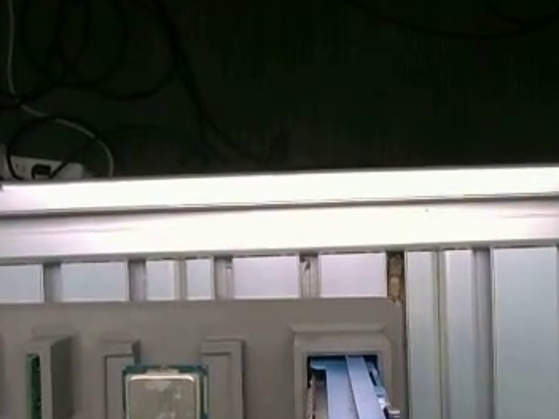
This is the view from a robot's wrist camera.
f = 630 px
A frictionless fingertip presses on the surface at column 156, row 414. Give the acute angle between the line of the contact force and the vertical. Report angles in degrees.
~2°
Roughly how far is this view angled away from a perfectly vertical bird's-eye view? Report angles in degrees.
~4°
